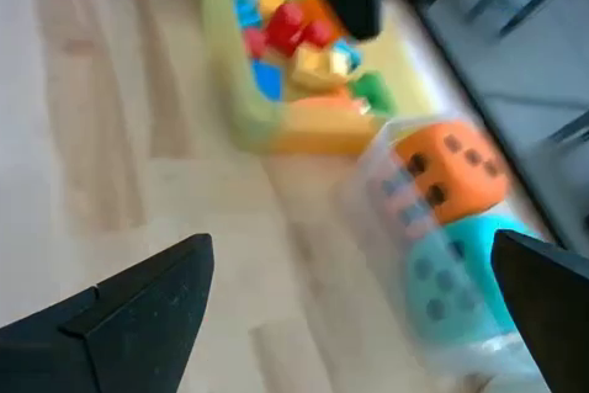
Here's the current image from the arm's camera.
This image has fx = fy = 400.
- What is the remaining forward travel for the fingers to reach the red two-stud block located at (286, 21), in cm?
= 31.4
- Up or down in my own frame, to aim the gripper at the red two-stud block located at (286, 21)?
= up
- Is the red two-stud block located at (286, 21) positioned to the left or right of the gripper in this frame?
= left
